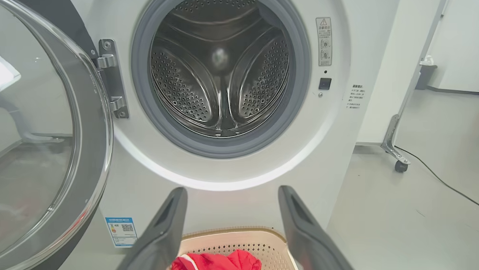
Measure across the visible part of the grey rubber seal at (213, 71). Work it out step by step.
Actual span ≈ 31.2 cm
Opposite edges: (131, 71), (310, 71)
Span in the image = 310 − 131 = 179 px
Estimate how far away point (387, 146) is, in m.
1.119
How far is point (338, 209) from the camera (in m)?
0.799
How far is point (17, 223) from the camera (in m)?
0.245
